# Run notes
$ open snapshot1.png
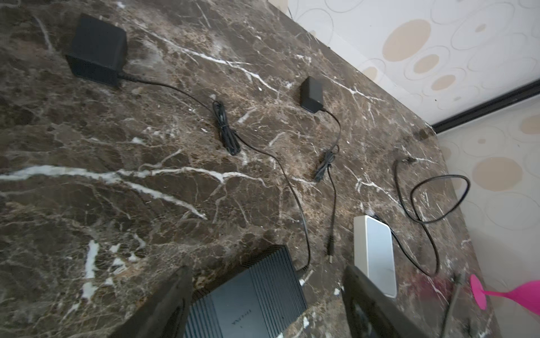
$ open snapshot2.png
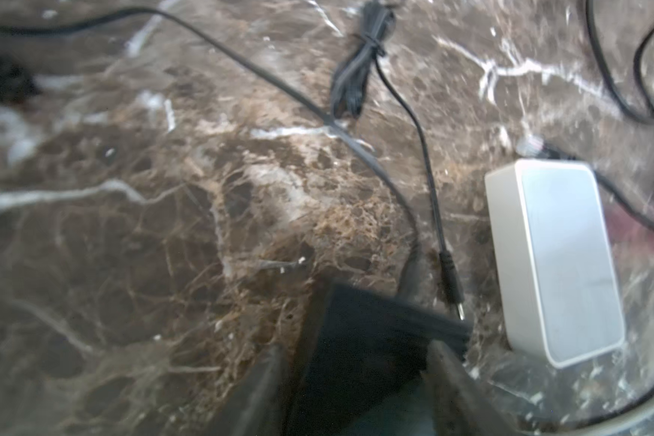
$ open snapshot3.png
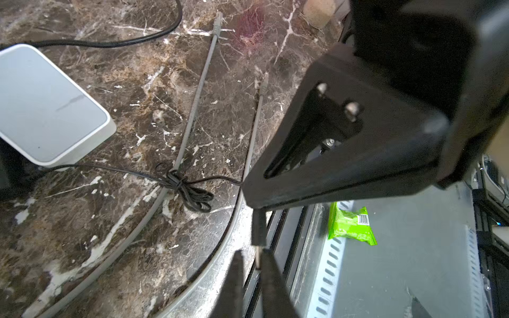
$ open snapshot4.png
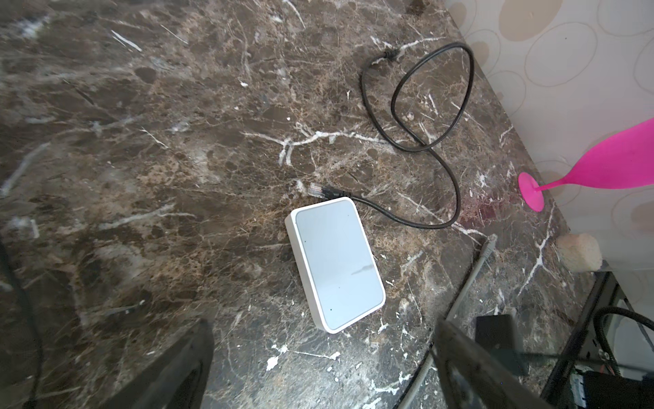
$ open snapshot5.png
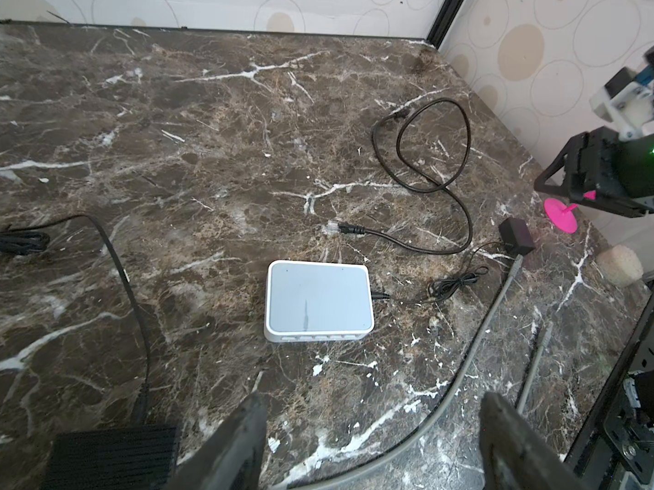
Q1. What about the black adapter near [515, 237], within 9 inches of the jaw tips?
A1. No

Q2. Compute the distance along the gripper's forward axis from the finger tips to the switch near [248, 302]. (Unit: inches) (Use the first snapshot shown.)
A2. ~1.8 inches

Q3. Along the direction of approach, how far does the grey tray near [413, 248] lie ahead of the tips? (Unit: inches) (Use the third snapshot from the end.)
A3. ~6.2 inches

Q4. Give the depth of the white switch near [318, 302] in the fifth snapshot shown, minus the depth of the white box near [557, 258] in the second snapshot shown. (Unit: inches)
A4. 6.3 inches

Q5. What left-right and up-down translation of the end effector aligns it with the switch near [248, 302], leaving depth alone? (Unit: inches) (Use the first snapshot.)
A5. Left: 0.7 inches / down: 3.8 inches

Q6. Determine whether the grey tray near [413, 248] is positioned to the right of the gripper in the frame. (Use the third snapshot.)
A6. Yes

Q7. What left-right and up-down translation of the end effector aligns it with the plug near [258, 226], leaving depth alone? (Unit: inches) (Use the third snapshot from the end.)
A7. Right: 0.2 inches / up: 0.8 inches

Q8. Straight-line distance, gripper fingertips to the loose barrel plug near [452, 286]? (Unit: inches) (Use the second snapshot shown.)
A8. ~2.8 inches

